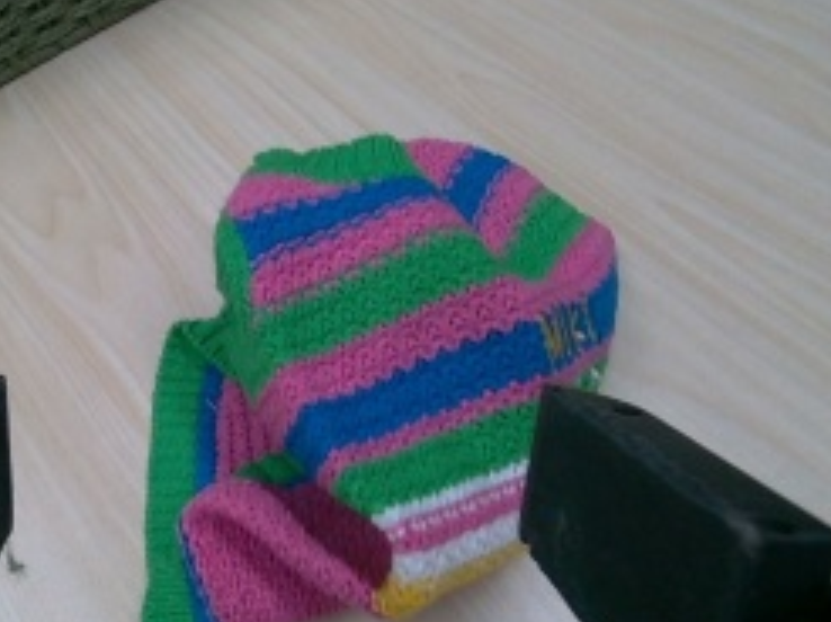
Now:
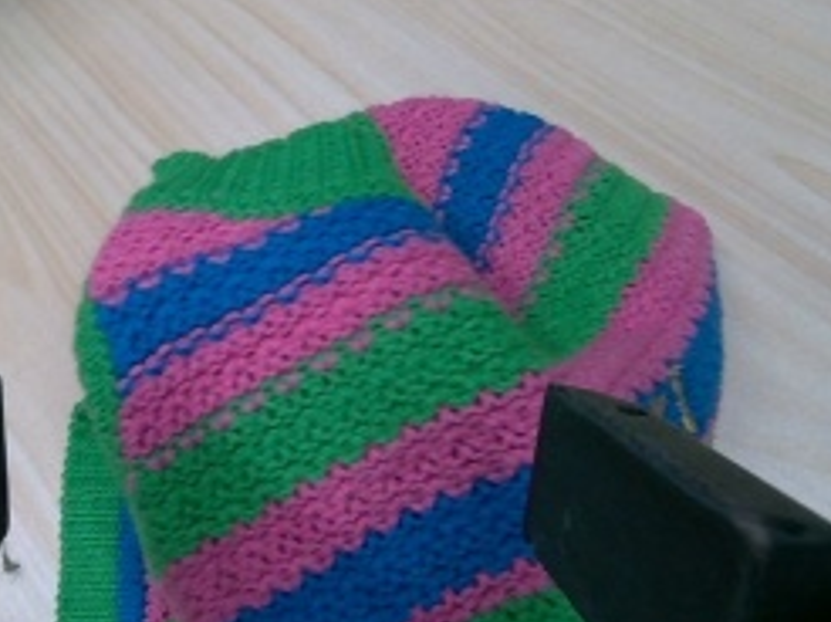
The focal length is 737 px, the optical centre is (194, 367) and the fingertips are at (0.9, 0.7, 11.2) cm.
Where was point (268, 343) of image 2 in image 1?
[342, 250]
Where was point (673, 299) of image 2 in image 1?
[587, 266]
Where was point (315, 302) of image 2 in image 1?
[372, 228]
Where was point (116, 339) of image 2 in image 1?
[249, 238]
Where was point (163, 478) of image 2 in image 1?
[276, 319]
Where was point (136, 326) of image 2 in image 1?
[262, 232]
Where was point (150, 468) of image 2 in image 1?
[269, 312]
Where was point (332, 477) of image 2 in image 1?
[383, 322]
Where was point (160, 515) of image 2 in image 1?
[271, 342]
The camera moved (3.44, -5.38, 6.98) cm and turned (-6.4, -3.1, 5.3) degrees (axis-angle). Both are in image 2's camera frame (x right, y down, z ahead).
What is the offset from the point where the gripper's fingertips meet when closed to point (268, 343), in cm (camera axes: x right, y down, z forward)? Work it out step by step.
Match in image 1: (342, 250)
Lens distortion: small
Without the rotation = (342, 250) rotated by (6.4, 3.1, -5.3) degrees = (373, 146)
Parallax in y = 146 - 343 = -197 px
Pixels from centre = 146 - 367 = -221 px
Depth = (focal length × move down - pixels from centre × move ahead) / parallax = (737 × (-5.38) - (-221) × 6.98) / (-197) = (-3965.06 - (-1542.58)) / (-197) = -2422.48 / (-197) = 12.3 cm
Right of the camera = (x - centre x) × depth / focal length = (268 - 194) × 12.3 / 737 = 1.2 cm
Down from the camera = (y - centre y) × depth / focal length = (343 - 367) × 12.3 / 737 = -0.4 cm
Offset = (right, down, depth) - fingertips = (1.2, -0.4, 12.3) - (0.9, 0.7, 11.2) = (0.3, -1.1, 1.1) cm
Between the fingers? maybe
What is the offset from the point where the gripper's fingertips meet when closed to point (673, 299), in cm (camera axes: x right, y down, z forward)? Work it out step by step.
Match in image 1: (587, 266)
Lens distortion: small
Without the rotation = (587, 266) rotated by (6.4, 3.1, -5.3) degrees = (635, 136)
Parallax in y = 136 - 299 = -163 px
Pixels from centre = 136 - 367 = -231 px
Depth = (focal length × move down - pixels from centre × move ahead) / parallax = (737 × (-5.38) - (-231) × 6.98) / (-163) = (-3965.06 - (-1612.38)) / (-163) = -2352.68 / (-163) = 14.4 cm
Right of the camera = (x - centre x) × depth / focal length = (673 - 194) × 14.4 / 737 = 9.4 cm
Down from the camera = (y - centre y) × depth / focal length = (299 - 367) × 14.4 / 737 = -1.3 cm
Offset = (right, down, depth) - fingertips = (9.4, -1.3, 14.4) - (0.9, 0.7, 11.2) = (8.5, -2.0, 3.2) cm
Between the fingers? no
